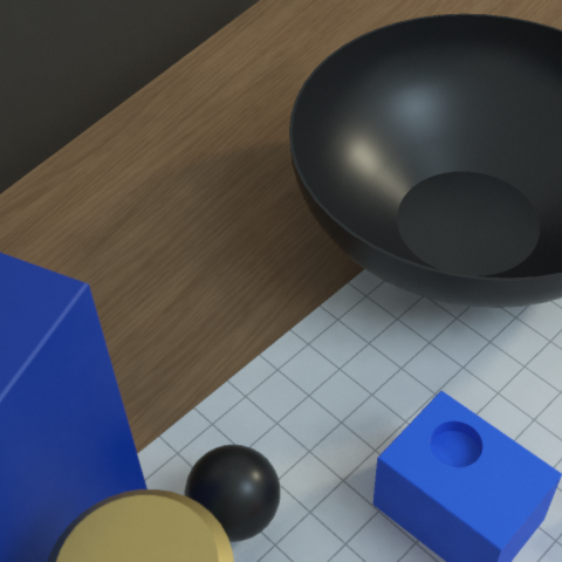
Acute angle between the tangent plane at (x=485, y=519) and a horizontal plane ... 0°
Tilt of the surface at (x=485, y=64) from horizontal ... 59°
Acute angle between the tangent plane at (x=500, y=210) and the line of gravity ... 90°
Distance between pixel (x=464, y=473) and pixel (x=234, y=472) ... 9.2 centimetres
